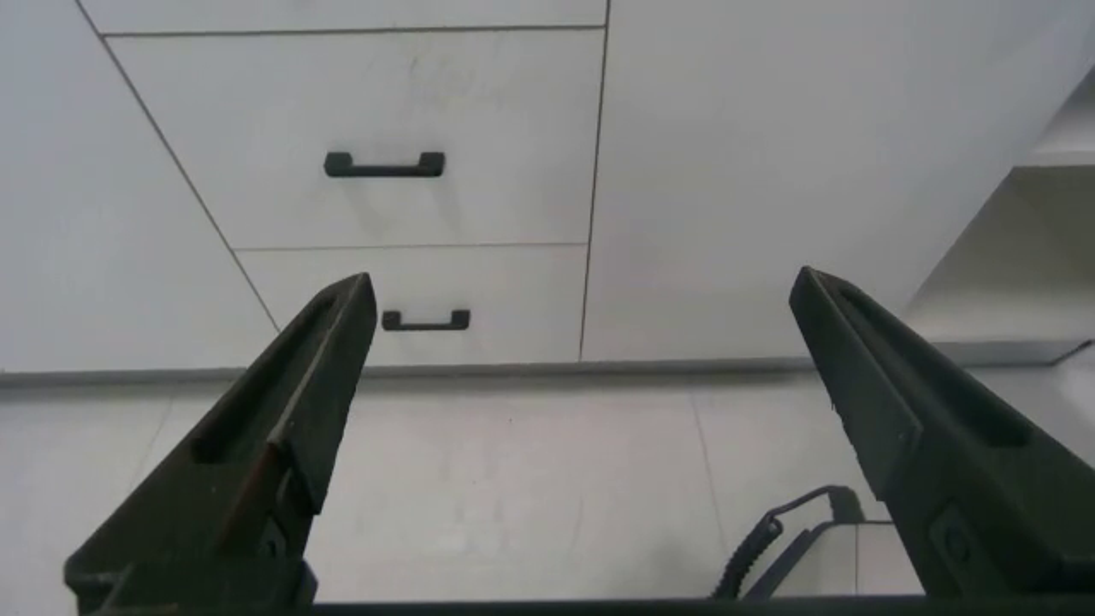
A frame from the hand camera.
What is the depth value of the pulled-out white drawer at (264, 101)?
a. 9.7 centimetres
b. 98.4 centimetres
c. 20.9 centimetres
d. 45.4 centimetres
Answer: d
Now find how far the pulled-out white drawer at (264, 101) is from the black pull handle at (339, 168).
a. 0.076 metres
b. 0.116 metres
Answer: a
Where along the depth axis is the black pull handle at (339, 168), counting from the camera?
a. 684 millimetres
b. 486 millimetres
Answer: b
